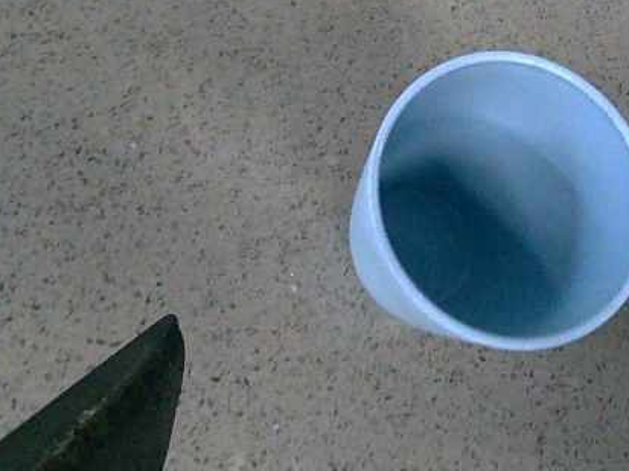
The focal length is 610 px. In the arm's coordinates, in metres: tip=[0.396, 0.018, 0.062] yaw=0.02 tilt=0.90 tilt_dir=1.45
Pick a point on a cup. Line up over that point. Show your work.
Cup: pixel (503, 218)
Spot straight below the gripper: (330, 394)
Error right in the image ≈ 0.059 m
Error up in the image ≈ 0.064 m
Image right, in the arm's axes = (cos(yaw), sin(yaw)) = (cos(0.02), sin(0.02)) = (1.000, 0.020)
Image up, in the arm's axes = (-sin(yaw), cos(yaw)) = (-0.020, 1.000)
Move = error right × image right + error up × image up = 0.059 × (1.000, 0.020) + 0.064 × (-0.020, 1.000) = (0.058, 0.065) m
New position = tip + move = (0.396, 0.018) + (0.058, 0.065) = (0.454, 0.083) m
Length of the move = √(0.058² + 0.065²) = 0.087 m
Lined up before the move (within 0.02 m)? 0.087 ≥ 0.02, so no
